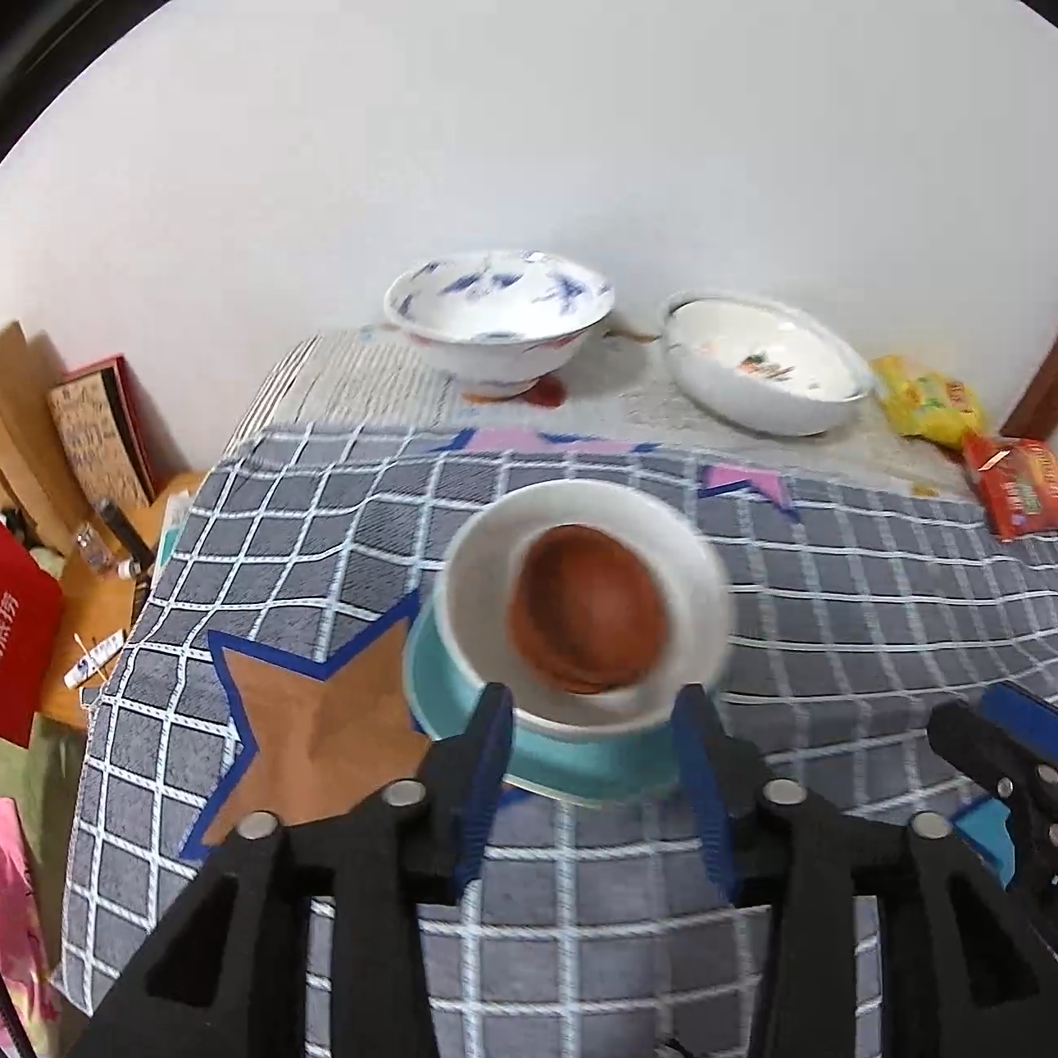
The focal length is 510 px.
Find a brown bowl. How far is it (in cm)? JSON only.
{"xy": [590, 611], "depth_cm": 22.7}
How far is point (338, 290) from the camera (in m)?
0.406
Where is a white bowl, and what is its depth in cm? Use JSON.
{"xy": [471, 591], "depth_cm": 20.0}
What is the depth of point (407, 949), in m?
0.045
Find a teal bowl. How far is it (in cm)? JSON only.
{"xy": [553, 759], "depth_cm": 21.1}
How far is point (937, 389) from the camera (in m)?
0.436
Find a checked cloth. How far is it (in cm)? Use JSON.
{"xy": [889, 591], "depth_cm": 32.3}
